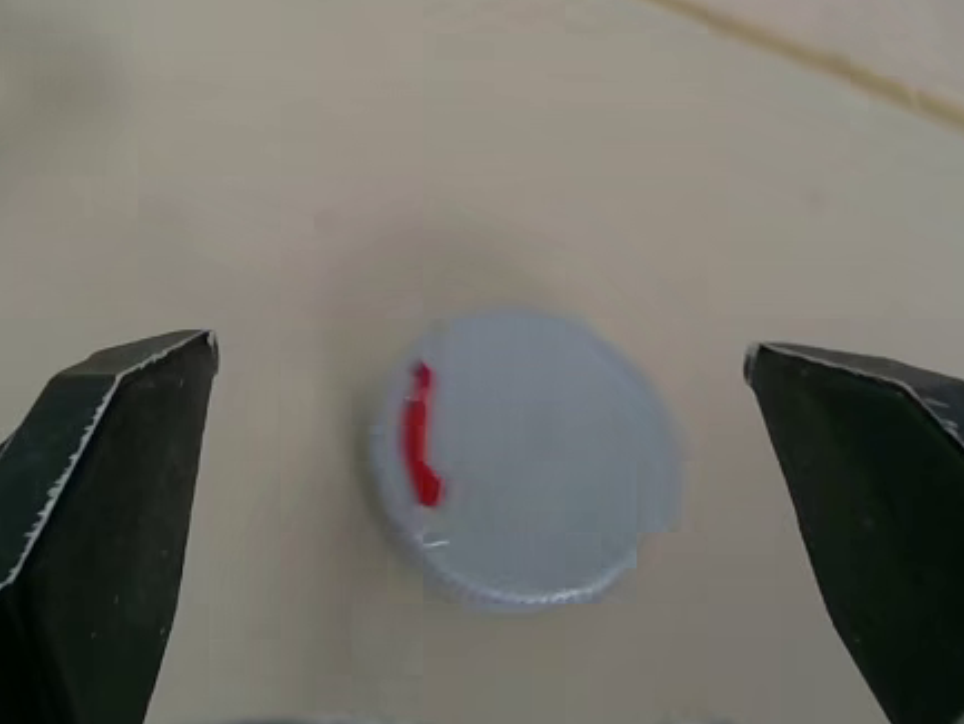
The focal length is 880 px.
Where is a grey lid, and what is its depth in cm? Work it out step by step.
Location: (553, 460)
Edges: (411, 349), (629, 567)
Span in pixels = sqrt((629 - 411)**2 + (567 - 349)**2) = 308 px
Actual span ~ 5.2 cm
Depth = focal length * actual span / span in pixels = 880 * 5.2 / 308 = 14.9 cm
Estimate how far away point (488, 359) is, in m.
0.16
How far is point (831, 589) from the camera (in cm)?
8.5
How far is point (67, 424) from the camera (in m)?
0.07
